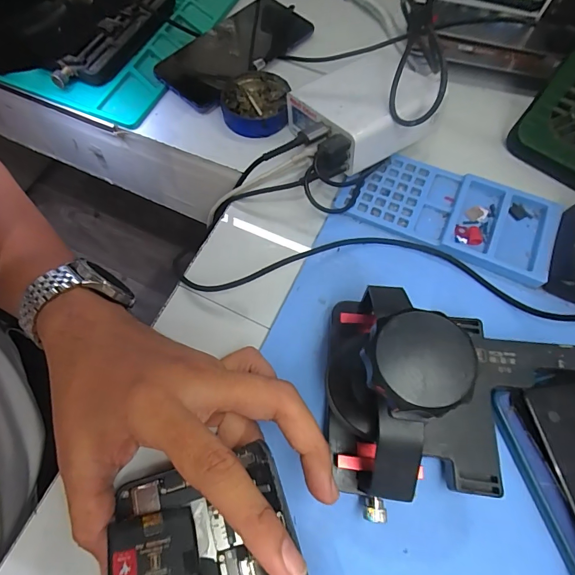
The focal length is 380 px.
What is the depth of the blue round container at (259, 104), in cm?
34.4
